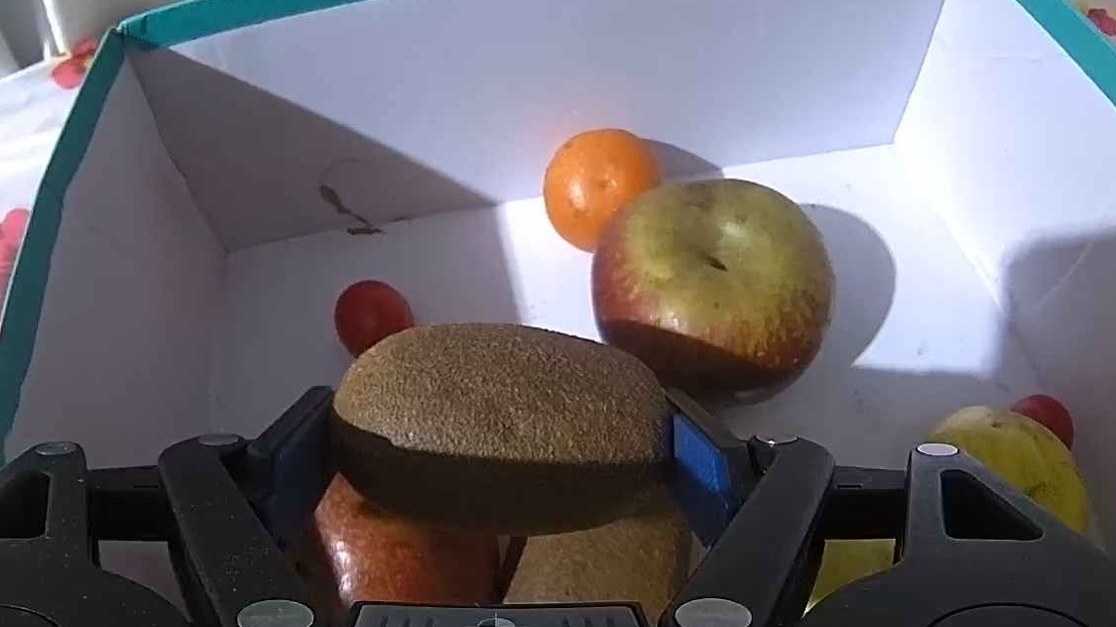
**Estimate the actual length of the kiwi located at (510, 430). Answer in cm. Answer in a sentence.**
From one end to the other, the kiwi located at (510, 430) is roughly 5.8 centimetres.

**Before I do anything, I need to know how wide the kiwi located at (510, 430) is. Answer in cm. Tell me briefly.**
The kiwi located at (510, 430) has a width of 3.7 centimetres.

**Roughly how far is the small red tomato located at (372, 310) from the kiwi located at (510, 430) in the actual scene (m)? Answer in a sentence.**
From the small red tomato located at (372, 310) to the kiwi located at (510, 430) it is 0.121 metres.

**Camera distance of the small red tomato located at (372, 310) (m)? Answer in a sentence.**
The camera sees the small red tomato located at (372, 310) at a depth of 0.231 metres.

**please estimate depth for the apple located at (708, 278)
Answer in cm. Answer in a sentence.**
From the viewpoint of this photo, the apple located at (708, 278) is 18.5 centimetres away.

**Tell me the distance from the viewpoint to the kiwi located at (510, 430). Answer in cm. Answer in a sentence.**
In this image, the depth of the kiwi located at (510, 430) is roughly 11.7 centimetres.

